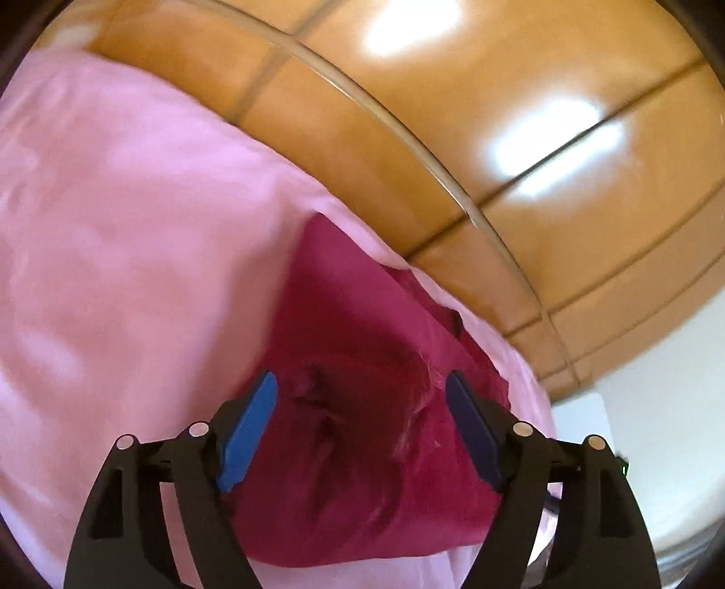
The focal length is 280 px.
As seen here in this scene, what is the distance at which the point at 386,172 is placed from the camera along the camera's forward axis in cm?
38.7

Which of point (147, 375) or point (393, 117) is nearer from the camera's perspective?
point (147, 375)

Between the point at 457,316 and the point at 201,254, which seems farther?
the point at 457,316

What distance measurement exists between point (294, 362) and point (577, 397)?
1.243 metres

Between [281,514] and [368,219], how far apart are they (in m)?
0.419

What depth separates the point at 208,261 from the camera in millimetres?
184

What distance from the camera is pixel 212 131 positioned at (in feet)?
0.798

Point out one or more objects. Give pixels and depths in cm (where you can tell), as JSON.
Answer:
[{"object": "pink sheet", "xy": [113, 272]}, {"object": "white wall", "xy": [657, 431]}, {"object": "glossy wooden panelled wall", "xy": [453, 136], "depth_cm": 33.5}, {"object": "dark red garment", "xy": [363, 408]}]

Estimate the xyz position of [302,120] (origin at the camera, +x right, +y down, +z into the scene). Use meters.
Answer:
(-0.084, -0.253, 0.330)

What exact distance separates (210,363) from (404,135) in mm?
365

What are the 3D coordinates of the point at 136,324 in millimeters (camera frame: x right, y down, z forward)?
(-136, 15, 127)

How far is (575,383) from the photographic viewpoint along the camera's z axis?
2.709 feet

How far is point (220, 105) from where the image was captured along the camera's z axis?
29.9 cm

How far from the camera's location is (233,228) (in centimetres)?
21.4

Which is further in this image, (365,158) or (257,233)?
(365,158)

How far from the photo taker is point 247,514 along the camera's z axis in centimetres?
11.3

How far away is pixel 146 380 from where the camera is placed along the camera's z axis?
11.8 cm

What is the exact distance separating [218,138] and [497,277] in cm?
52.9
